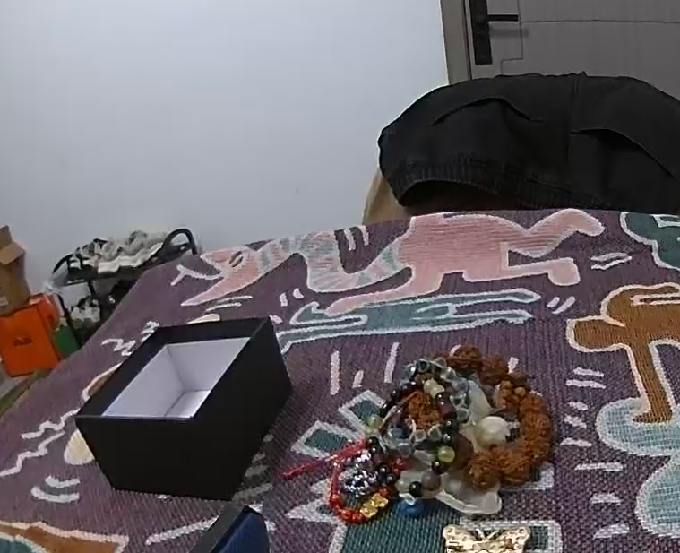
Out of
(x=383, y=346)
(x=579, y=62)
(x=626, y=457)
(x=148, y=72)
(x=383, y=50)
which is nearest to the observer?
(x=626, y=457)

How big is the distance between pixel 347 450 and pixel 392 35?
1635 mm

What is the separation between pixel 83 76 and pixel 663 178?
2115 mm

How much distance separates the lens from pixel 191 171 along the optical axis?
202.1 centimetres

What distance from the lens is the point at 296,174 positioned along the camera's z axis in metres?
1.939

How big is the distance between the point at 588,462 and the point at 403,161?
57.1cm

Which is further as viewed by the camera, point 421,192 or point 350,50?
point 350,50

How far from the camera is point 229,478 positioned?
30.9 centimetres

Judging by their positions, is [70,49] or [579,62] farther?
[70,49]

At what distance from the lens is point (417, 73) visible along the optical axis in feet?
5.611

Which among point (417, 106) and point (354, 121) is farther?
point (354, 121)

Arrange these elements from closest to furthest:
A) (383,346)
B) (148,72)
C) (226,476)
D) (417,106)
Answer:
1. (226,476)
2. (383,346)
3. (417,106)
4. (148,72)

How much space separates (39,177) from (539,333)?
2.408 metres

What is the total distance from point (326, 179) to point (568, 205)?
4.246ft

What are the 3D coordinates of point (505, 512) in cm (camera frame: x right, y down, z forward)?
(7.9, 11.7, 24.8)

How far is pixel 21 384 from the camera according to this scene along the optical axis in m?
2.398

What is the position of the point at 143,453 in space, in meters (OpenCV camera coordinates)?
(-0.125, 0.100, 0.311)

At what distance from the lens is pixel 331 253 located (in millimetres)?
619

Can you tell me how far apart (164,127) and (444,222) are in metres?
1.690

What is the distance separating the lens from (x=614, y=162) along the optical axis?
65.2 cm

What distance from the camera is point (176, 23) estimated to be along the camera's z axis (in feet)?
5.960

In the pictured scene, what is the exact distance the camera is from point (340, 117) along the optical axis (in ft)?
5.995

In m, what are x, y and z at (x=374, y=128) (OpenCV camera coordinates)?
(0.096, -0.495, 1.817)
